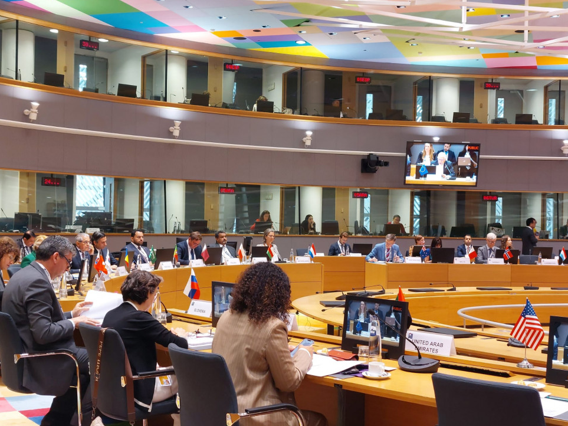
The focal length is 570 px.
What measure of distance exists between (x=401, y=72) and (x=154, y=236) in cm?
714

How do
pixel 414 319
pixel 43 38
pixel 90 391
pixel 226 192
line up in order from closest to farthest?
pixel 90 391
pixel 414 319
pixel 43 38
pixel 226 192

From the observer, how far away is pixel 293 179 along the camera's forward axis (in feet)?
42.8

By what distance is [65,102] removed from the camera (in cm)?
1063

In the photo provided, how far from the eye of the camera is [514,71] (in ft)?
47.0

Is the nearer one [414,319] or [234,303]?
[234,303]

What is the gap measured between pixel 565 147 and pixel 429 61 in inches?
150

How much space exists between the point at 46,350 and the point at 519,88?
1366 cm

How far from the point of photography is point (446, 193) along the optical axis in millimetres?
13804

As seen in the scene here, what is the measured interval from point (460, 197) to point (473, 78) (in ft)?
9.83

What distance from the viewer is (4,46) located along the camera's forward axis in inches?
394

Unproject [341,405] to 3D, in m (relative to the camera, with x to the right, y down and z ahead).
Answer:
(0.29, 0.99, 2.95)

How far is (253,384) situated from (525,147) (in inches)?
507

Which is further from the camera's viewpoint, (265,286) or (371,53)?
(371,53)

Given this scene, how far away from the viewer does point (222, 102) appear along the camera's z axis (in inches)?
498

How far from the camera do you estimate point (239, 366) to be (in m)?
2.59

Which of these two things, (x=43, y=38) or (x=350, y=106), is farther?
(x=350, y=106)

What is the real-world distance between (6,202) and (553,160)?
39.2 ft

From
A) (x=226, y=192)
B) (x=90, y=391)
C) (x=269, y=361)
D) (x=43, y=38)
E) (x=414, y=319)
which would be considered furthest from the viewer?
(x=226, y=192)

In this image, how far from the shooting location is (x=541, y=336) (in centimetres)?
304

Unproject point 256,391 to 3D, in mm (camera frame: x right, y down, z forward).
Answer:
(-124, 800, 2567)

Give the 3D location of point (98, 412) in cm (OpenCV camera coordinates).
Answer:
(-114, 123, 351)

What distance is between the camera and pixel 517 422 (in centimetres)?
196
